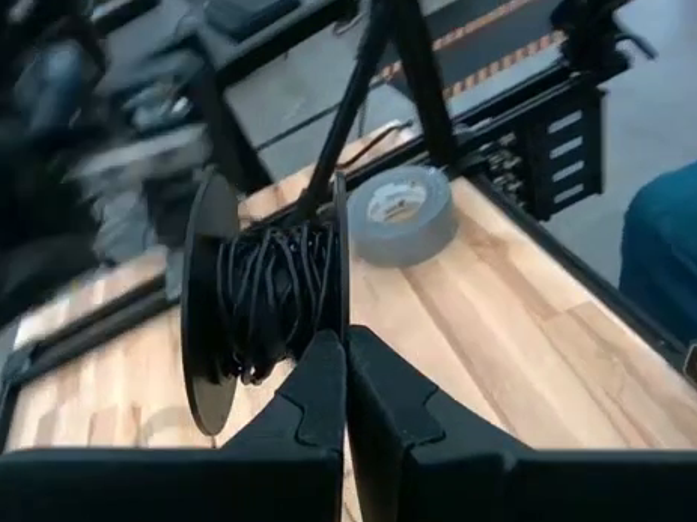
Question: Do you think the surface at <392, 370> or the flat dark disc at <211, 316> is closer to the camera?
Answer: surface at <392, 370>

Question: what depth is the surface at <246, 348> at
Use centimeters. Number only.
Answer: 13.4

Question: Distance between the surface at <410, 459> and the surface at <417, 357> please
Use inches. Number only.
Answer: 17.9

